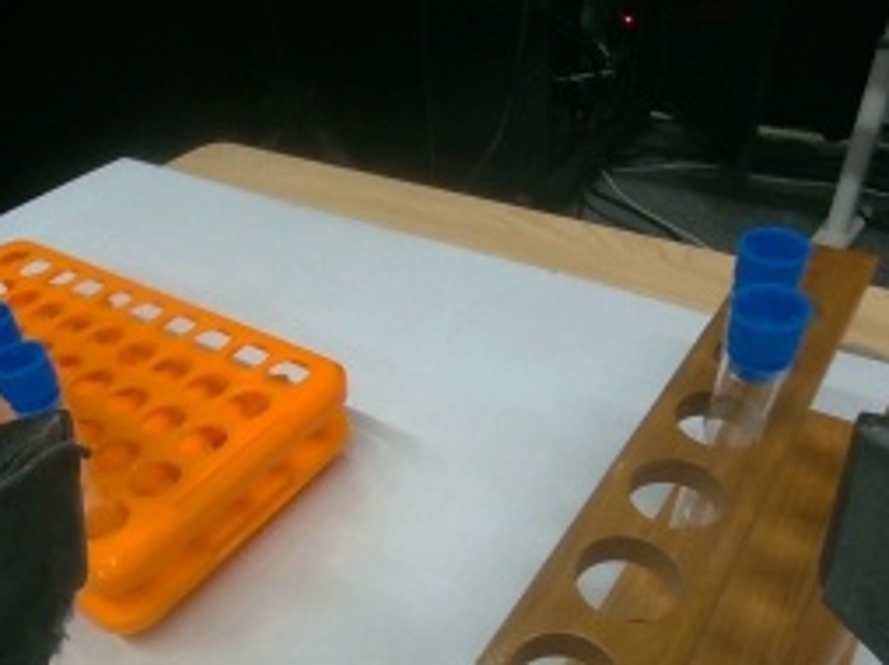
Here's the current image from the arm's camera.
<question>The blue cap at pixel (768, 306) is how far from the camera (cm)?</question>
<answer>17.2 centimetres.</answer>
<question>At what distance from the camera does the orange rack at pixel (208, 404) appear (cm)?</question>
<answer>28.7 centimetres.</answer>
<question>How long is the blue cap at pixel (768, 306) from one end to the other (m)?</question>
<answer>0.022 metres.</answer>
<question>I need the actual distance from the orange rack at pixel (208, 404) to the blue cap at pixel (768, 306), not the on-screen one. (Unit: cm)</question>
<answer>19.2 centimetres.</answer>
